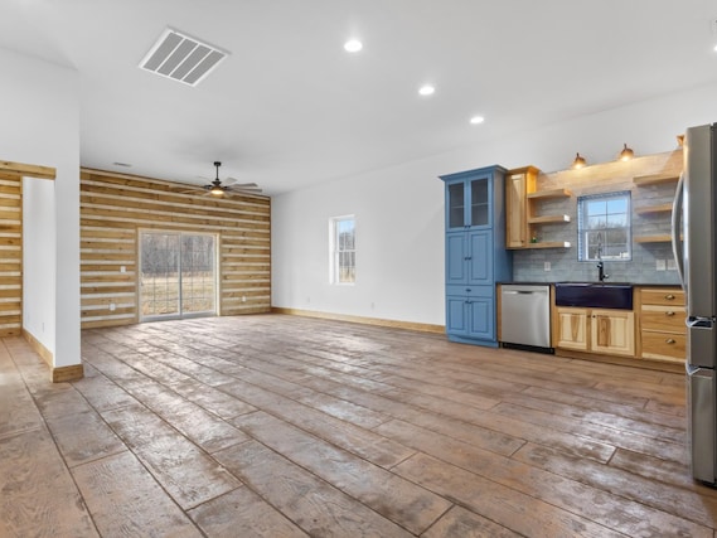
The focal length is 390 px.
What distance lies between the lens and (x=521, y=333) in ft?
16.8

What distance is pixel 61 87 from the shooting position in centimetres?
357

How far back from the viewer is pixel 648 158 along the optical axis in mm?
4633

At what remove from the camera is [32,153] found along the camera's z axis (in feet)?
11.0

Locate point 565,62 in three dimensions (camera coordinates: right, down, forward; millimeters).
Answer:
(1943, -1951, 3757)

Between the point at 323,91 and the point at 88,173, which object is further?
the point at 88,173

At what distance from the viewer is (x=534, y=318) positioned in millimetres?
5041

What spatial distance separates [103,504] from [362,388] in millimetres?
2104

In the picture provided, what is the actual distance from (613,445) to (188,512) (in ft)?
7.87

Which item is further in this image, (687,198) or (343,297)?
(343,297)

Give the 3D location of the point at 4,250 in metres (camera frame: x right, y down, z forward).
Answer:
(-5.66, -0.30, 5.92)

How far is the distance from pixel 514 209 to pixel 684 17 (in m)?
2.61

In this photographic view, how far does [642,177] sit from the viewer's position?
4548 millimetres

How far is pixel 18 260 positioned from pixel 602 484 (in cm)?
795

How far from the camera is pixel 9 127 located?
10.7 feet

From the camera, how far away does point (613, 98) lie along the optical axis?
15.1 feet

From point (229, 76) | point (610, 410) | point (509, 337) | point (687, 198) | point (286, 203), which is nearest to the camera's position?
point (687, 198)

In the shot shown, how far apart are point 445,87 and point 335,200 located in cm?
446

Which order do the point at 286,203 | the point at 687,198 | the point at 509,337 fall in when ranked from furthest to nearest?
the point at 286,203
the point at 509,337
the point at 687,198

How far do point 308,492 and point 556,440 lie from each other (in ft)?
5.22

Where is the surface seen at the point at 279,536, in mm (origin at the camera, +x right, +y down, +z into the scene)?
(-320, 1069, 1537)

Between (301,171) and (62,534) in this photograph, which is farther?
(301,171)

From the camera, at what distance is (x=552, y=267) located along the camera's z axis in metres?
5.42
